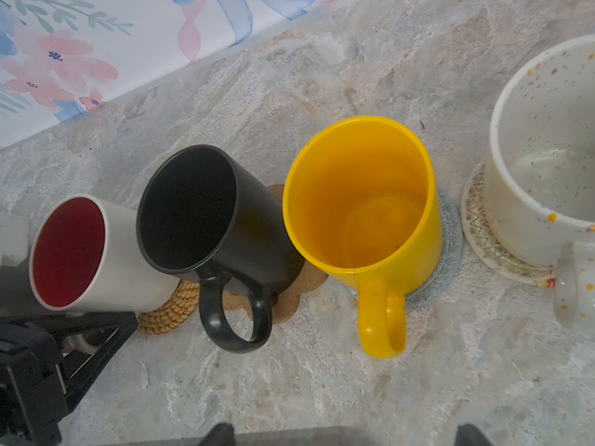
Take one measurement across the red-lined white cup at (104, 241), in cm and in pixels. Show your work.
Physical span ≈ 8.2 cm
Opposite edges: (103, 311), (105, 201)
Apparent span = √((105 − 103)² + (311 − 201)²) = 110 px
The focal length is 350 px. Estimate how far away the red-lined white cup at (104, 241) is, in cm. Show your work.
Depth = focal length × physical span / apparent span = 350 × 8.2 / 110 = 26.1 cm
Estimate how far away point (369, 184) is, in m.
0.243
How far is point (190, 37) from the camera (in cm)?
41.6
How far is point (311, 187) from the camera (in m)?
0.209
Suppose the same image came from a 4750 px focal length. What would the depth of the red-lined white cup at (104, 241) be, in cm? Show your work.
Depth = focal length × physical span / apparent span = 4750 × 8.2 / 110 = 354.1 cm
